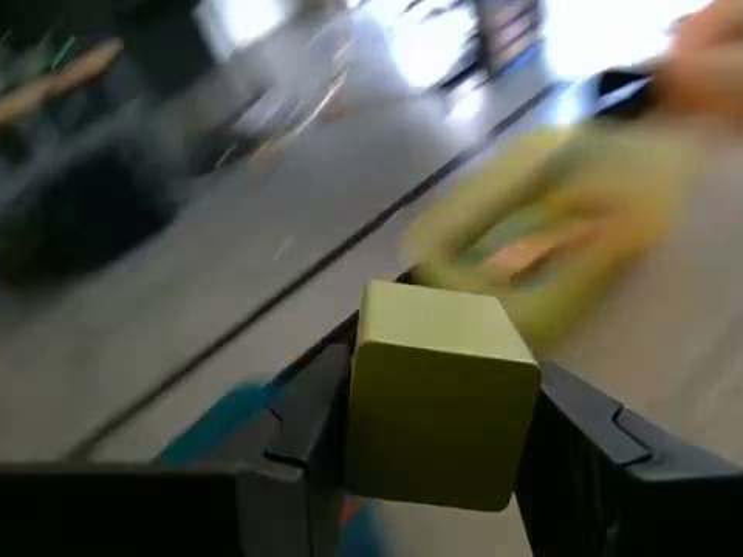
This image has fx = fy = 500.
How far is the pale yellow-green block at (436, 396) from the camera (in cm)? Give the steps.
Physical size: about 2.9 cm
Edge pixels: (351, 385), (531, 410)
Size in pixels = sqrt((531 - 351)^2 + (410 - 385)^2) = 182 px
Depth = focal length * physical size / size in pixels = 500 * 2.9 / 182 = 8.0 cm
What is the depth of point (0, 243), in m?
2.629
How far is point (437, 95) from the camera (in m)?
2.854
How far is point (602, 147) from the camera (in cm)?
40.7
